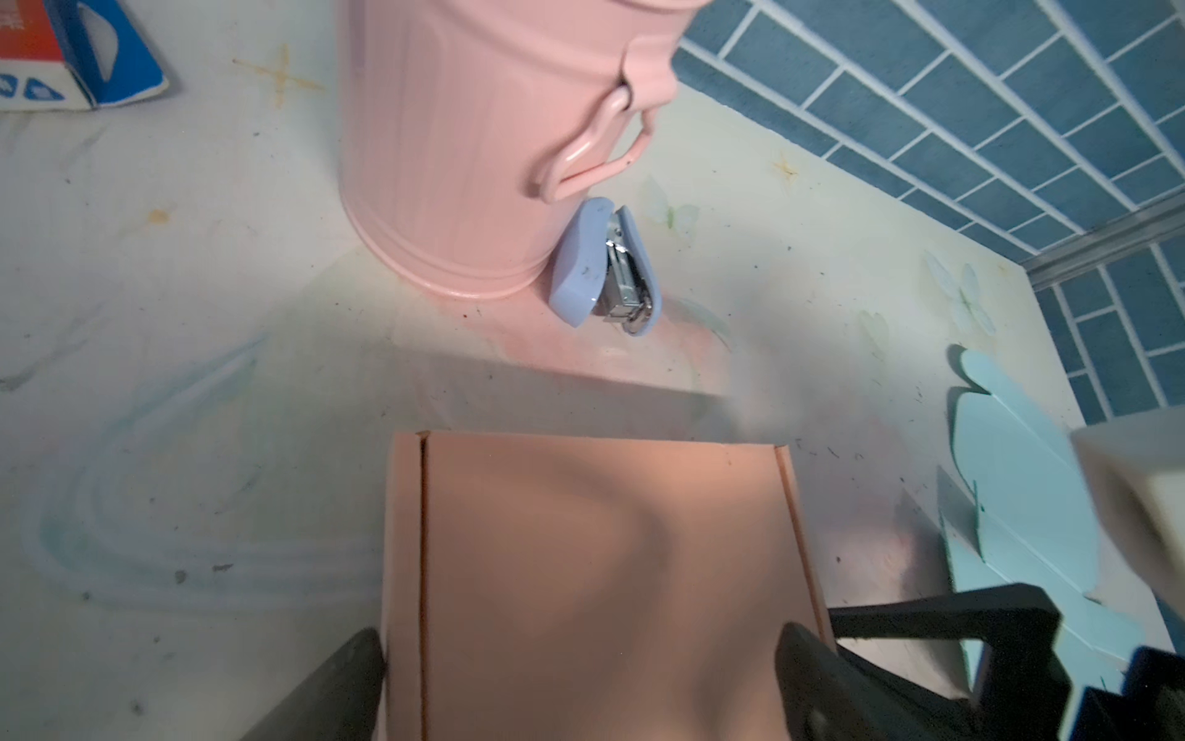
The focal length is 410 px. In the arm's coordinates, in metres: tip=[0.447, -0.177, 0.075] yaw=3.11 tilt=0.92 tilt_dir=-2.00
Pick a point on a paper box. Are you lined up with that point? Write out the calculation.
Paper box: pixel (598, 577)
Spot straight below the gripper: (547, 638)
Gap right in the image ≈ 0.016 m
Gap up in the image ≈ 0.013 m
Image right, in the arm's axes = (cos(yaw), sin(yaw)) = (cos(3.11), sin(3.11)) = (-1.000, 0.032)
Image up, in the arm's axes = (-sin(yaw), cos(yaw)) = (-0.032, -1.000)
Move = gap right · image right + gap up · image up = 0.016 · (-1.000, 0.032) + 0.013 · (-0.032, -1.000) = (-0.016, -0.012) m
New position = tip + move = (0.447, -0.177) + (-0.016, -0.012) = (0.431, -0.189) m
Length of the move = √((-0.016)² + (-0.012)²) = 0.02000 m
Lined up (within 0.02 m)? 0.02000 ≥ 0.02, so no
